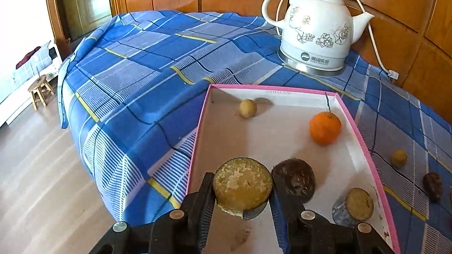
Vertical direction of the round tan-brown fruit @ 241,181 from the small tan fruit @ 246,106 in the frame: down
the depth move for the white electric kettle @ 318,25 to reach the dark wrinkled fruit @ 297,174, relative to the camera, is closer
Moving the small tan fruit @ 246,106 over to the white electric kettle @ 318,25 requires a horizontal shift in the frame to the right.
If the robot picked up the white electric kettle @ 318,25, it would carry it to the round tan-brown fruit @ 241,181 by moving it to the left in the frame.
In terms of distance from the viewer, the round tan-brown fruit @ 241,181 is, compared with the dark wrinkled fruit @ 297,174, closer.
